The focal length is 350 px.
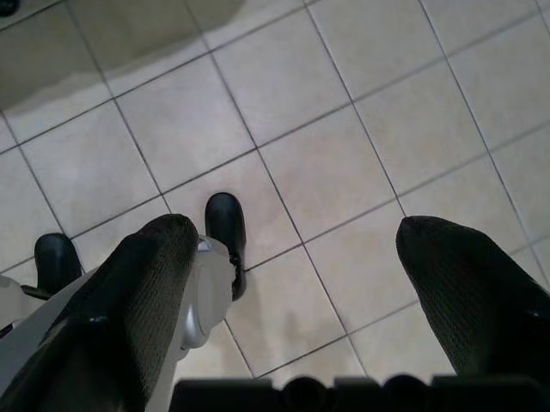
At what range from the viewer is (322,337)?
655 mm

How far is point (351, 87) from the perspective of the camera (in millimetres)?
631

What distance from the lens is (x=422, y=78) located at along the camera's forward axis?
63.4 centimetres

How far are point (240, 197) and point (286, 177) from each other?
0.093 meters

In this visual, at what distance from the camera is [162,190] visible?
0.631 meters

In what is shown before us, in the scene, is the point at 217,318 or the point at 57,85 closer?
the point at 217,318

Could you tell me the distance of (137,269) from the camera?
0.068 meters

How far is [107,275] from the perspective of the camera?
66mm

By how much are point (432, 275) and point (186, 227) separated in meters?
0.065

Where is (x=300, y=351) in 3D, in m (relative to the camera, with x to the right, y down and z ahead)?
(0.051, 0.282, 0.656)

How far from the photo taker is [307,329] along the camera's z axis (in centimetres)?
65.5

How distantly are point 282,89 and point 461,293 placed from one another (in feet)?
1.971

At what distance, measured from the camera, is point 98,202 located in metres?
0.628

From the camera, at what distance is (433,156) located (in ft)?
2.109

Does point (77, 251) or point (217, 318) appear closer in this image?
point (217, 318)

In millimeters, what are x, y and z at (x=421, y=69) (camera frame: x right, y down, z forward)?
(272, -247, 634)

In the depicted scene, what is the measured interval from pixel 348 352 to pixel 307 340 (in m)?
0.082

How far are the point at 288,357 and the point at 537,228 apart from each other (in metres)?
0.535

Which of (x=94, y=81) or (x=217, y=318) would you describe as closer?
(x=217, y=318)

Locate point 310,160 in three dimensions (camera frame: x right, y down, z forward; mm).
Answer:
(68, -77, 636)

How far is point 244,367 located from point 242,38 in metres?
0.606
